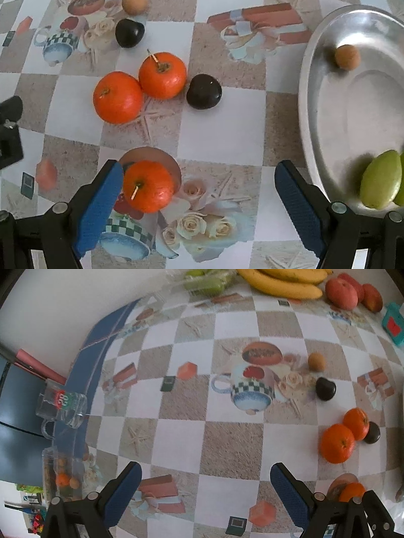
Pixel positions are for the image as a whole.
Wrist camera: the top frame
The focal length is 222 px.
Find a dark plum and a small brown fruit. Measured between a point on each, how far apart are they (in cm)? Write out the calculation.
Dark plum: at (204, 92), depth ≈ 16.3 cm
Small brown fruit: at (134, 2), depth ≈ 19.1 cm
Gap in the image plane ≈ 11.0 cm
Depth gap = 19.1 - 16.3 = 2.8 cm
Total distance = sqrt(gap in the image plane^2 + depth gap^2) = sqrt(11.0^2 + 2.8^2) = 11.4 cm
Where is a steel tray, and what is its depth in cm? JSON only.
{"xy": [314, 79], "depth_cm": 16.9}
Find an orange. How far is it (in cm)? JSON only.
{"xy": [148, 186], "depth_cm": 13.8}
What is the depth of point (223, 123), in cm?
17.5
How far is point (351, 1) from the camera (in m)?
0.204
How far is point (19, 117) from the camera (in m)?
0.126
